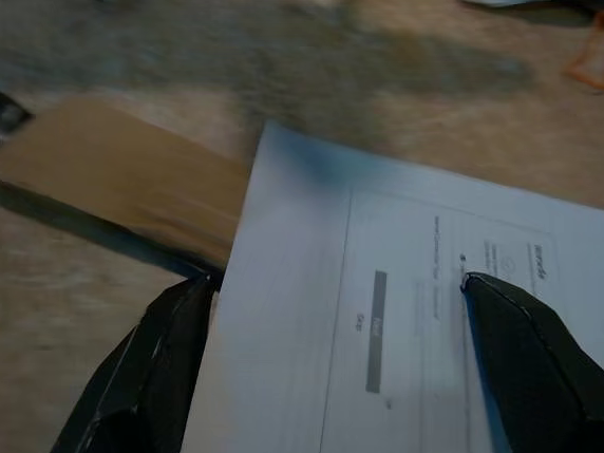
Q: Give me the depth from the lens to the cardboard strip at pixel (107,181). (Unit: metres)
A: ~0.115 m.
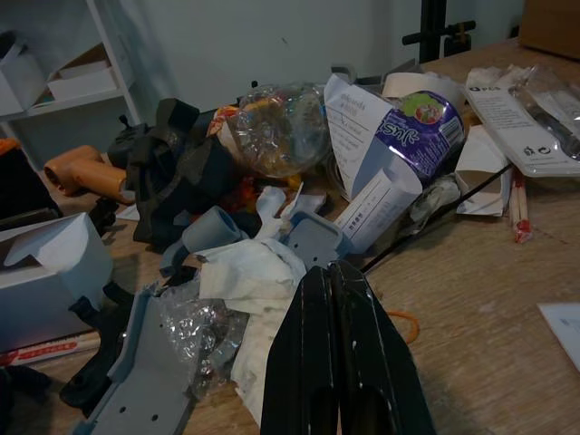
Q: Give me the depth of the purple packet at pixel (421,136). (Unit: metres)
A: ~0.280 m.
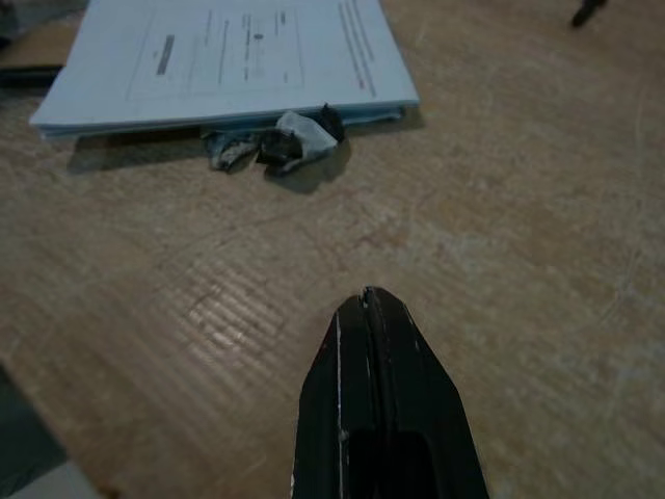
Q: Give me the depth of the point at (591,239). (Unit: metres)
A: ~0.124 m.
